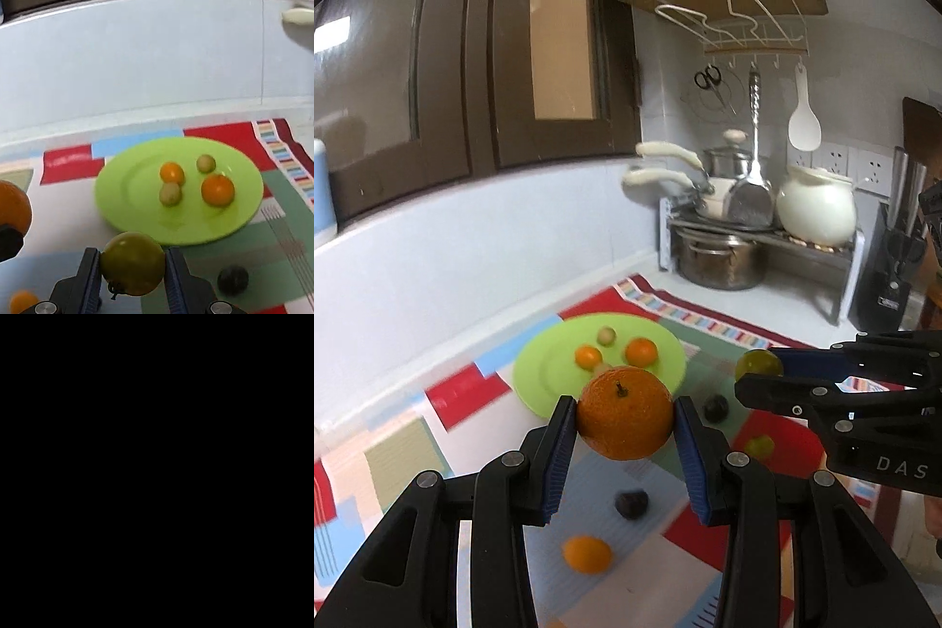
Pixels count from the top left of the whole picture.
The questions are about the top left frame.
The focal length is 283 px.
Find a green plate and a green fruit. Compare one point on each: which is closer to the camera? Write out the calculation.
Green plate: at (128, 194), depth ≈ 37.1 cm
Green fruit: at (133, 263), depth ≈ 10.4 cm
Compare the depths: 10.4 < 37.1
Answer: green fruit
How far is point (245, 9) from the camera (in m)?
0.368
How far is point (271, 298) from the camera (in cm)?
22.5
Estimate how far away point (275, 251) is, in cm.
26.9
